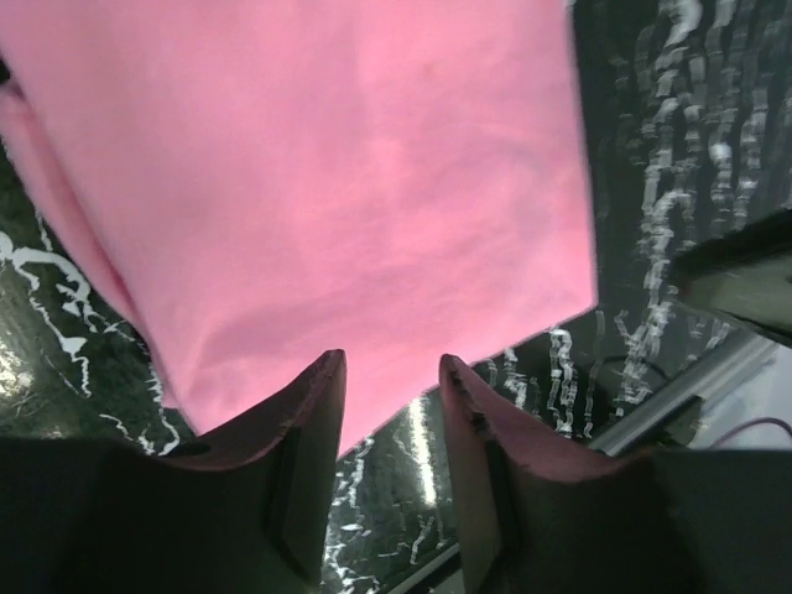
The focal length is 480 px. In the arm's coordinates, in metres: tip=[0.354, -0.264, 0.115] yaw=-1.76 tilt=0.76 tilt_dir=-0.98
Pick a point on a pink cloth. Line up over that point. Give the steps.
Pink cloth: pixel (287, 180)
Going straight down, the gripper lands at: (299, 297)
Gap right in the image ~ 0.001 m
Gap up in the image ~ 0.048 m
Image right, in the arm's axes = (cos(yaw), sin(yaw)) = (cos(-1.76), sin(-1.76)) = (-0.188, -0.982)
Image up, in the arm's axes = (-sin(yaw), cos(yaw)) = (0.982, -0.188)
Move = gap right * image right + gap up * image up = 0.001 * (-0.188, -0.982) + 0.048 * (0.982, -0.188) = (0.047, -0.010) m
Goal = tip + move = (0.354, -0.264) + (0.047, -0.010) = (0.401, -0.274) m
Distance to move = sqrt(0.047**2 + (-0.010)**2) = 0.048 m
Lined up already (within 0.02 m)? 0.048 >= 0.02, so no
